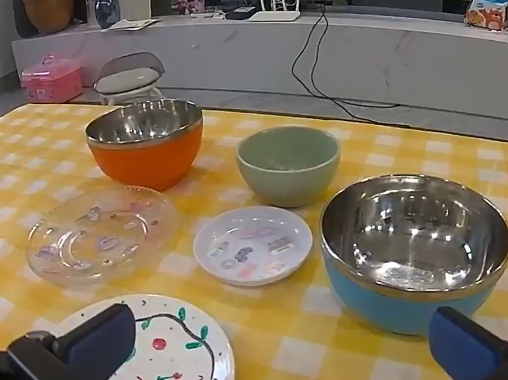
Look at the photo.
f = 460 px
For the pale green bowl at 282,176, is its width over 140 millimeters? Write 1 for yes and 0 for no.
0
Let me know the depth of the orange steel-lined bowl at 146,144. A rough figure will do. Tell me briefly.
Estimated at 403 millimeters.
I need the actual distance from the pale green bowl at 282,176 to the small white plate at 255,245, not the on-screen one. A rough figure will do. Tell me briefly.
Close to 61 millimeters.
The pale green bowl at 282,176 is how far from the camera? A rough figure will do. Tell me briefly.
Close to 380 millimeters.
